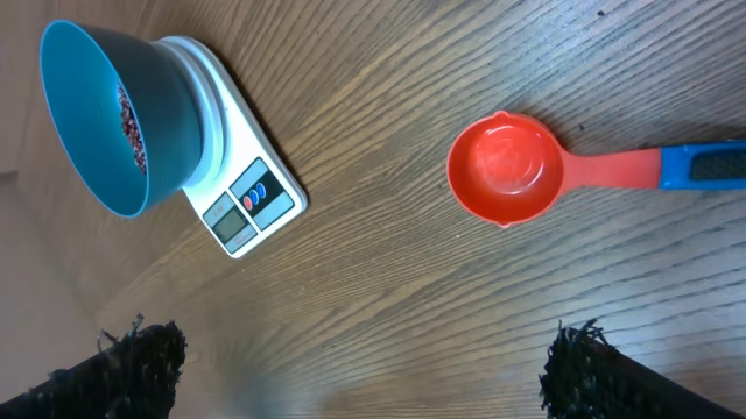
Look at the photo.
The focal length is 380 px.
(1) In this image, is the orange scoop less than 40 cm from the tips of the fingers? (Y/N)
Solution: Y
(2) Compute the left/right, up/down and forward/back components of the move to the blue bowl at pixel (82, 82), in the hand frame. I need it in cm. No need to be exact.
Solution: left by 28, up by 3, forward by 31
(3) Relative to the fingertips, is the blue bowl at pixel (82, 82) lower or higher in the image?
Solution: higher
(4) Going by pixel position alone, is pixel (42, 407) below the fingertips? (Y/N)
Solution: Y
